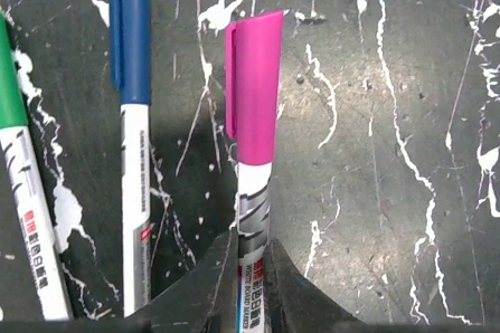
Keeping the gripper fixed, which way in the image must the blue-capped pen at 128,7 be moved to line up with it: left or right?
right

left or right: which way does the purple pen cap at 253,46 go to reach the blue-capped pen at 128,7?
left

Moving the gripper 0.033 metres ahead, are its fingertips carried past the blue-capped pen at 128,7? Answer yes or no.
No

